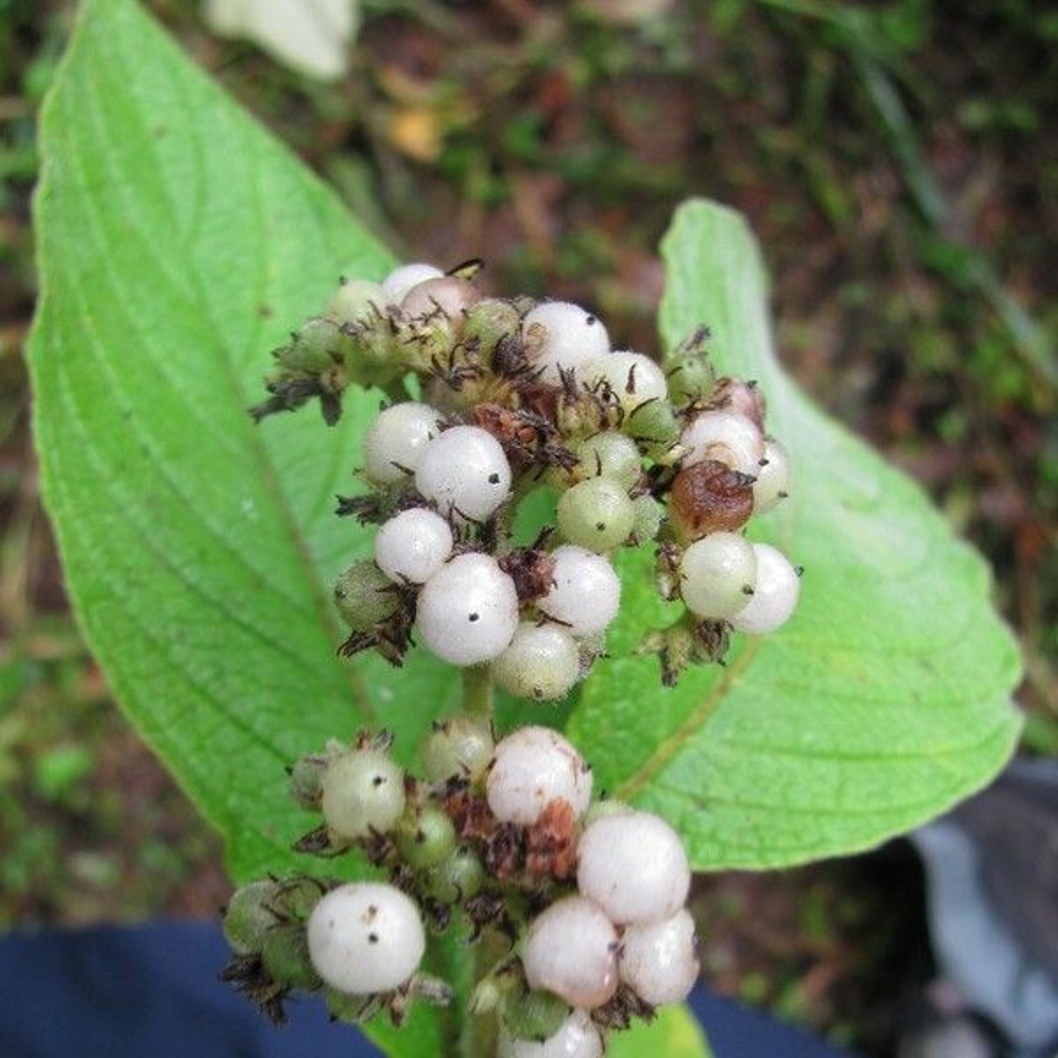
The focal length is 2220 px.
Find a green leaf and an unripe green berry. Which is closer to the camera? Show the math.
Green leaf: pixel (845, 646), depth ≈ 14.0 cm
Unripe green berry: pixel (362, 794), depth ≈ 10.5 cm
Compare the depths: 10.5 < 14.0
Closer: unripe green berry
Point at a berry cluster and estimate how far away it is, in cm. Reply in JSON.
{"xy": [522, 642], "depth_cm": 10.7}
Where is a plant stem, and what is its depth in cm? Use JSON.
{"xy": [478, 1021], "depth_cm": 11.8}
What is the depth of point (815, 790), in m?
0.14
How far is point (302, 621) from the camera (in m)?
0.14
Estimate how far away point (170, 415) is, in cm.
13.7
